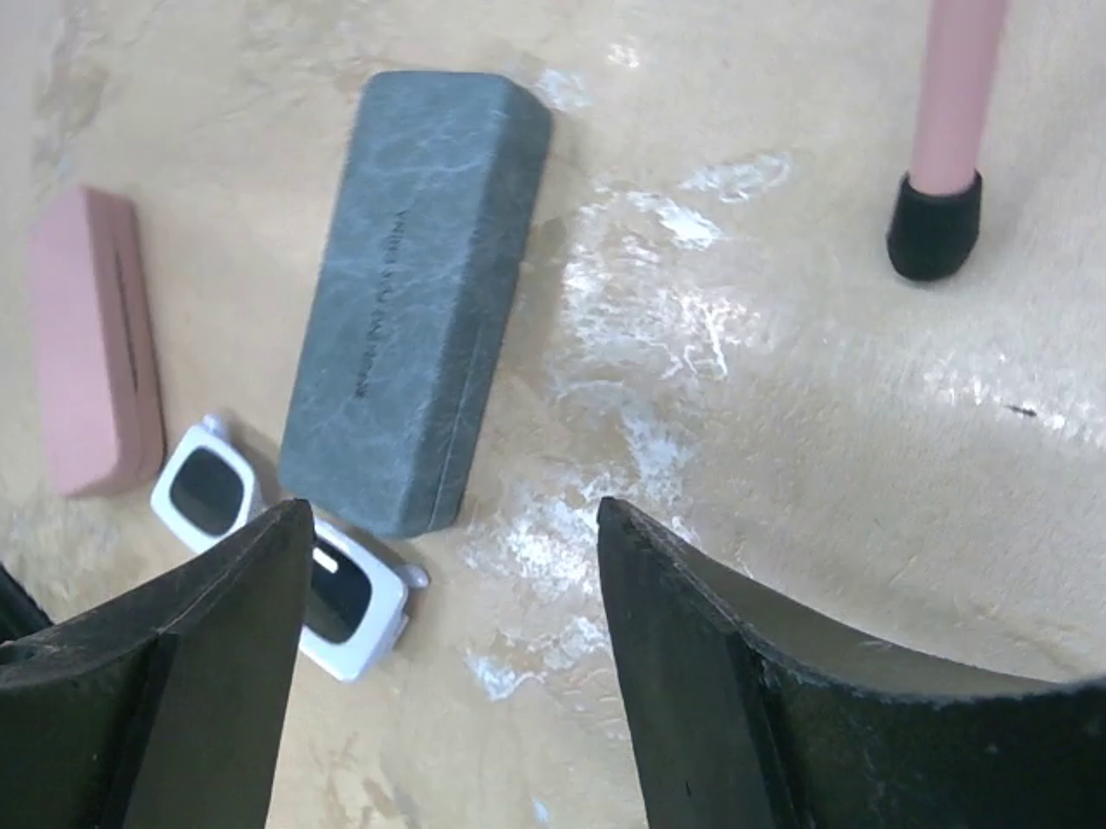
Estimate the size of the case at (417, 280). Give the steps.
Real span ≈ 15.8 cm
Opposite edges: (360, 527), (466, 73)
Span in pixels = √((466 − 360)² + (527 − 73)²) = 466 px
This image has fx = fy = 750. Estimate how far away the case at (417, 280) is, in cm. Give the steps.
Depth = focal length × real span / span in pixels = 750 × 15.8 / 466 = 25.4 cm
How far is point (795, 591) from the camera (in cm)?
21.5
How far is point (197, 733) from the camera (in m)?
0.087
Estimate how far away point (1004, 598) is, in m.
0.187
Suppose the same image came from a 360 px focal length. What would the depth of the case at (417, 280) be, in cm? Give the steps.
Depth = focal length × real span / span in pixels = 360 × 15.8 / 466 = 12.2 cm
